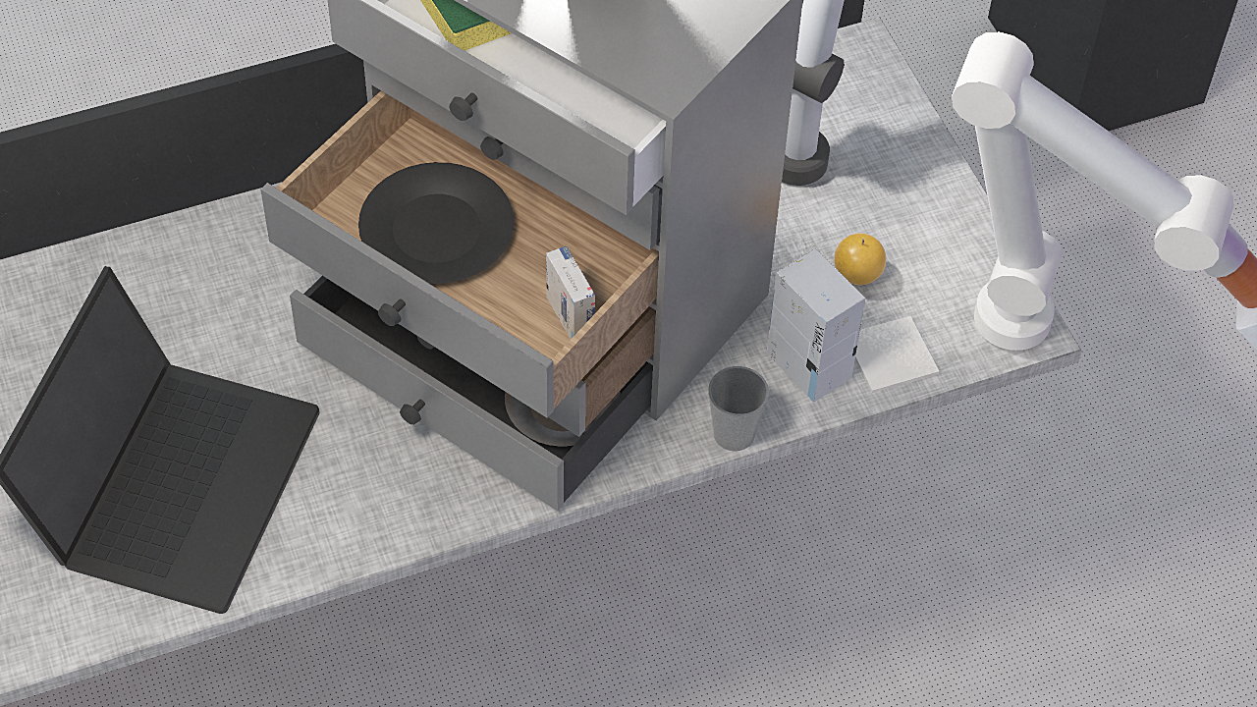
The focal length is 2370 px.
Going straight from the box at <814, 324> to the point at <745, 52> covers forty-two centimetres.
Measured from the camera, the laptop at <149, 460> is two hundred eighty-five centimetres away.
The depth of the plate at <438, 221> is two hundred seventy-nine centimetres.
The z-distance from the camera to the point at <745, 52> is two hundred fifty-three centimetres.
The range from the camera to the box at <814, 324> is two hundred eighty-three centimetres.
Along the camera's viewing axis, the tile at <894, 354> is two hundred ninety-eight centimetres out.
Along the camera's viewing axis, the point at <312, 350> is two hundred ninety-five centimetres out.
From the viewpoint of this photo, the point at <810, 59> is two hundred ninety-seven centimetres away.
